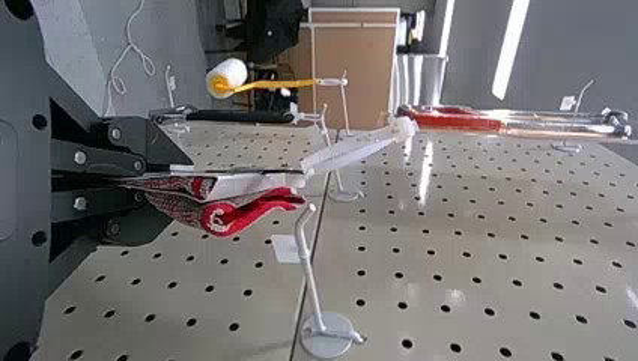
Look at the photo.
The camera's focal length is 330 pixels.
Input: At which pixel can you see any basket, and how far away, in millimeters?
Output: no basket visible
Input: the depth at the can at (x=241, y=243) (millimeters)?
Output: can not found
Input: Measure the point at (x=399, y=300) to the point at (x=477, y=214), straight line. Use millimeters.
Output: about 138 mm
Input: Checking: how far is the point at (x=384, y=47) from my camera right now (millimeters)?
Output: about 3316 mm
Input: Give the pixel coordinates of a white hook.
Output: (x=309, y=273)
